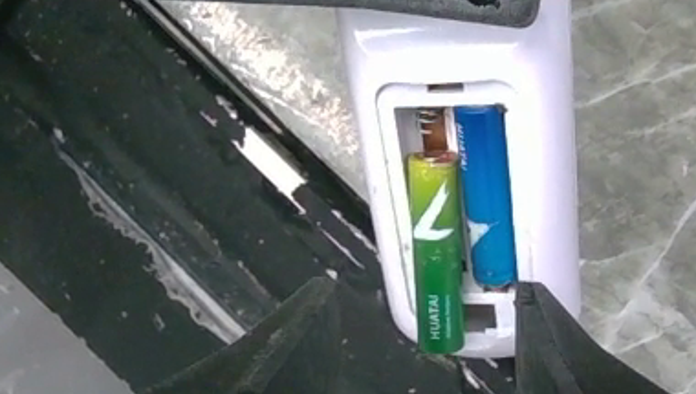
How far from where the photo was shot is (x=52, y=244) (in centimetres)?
33.8

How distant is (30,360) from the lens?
0.352 meters

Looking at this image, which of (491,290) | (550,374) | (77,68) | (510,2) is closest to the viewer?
(550,374)

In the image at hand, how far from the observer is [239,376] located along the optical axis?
3.81 inches

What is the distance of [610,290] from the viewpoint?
27.4 cm

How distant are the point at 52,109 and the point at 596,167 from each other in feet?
0.696

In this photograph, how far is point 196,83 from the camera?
1.020 feet

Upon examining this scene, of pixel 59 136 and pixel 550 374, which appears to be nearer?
pixel 550 374

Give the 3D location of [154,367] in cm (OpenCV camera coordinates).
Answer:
(-7.6, 6.8, 33.2)

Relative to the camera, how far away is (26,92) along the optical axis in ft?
1.092

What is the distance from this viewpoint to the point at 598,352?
0.098m

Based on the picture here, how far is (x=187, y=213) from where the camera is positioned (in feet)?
1.048

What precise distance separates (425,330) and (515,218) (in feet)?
0.105

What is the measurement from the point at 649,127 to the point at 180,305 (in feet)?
0.627

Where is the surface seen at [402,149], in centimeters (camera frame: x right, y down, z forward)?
(1.1, -0.9, 15.8)

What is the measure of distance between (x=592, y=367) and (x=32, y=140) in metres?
0.288

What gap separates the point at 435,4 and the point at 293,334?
0.189ft

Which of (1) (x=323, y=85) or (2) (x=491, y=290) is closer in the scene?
(2) (x=491, y=290)

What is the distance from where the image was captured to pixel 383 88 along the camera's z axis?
0.151m

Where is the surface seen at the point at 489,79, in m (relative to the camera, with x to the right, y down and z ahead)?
(0.026, -0.021, 0.143)

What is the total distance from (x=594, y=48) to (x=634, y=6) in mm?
19

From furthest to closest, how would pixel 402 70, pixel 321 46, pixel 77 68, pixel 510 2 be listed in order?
pixel 77 68, pixel 321 46, pixel 402 70, pixel 510 2

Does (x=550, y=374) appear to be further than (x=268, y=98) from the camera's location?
No
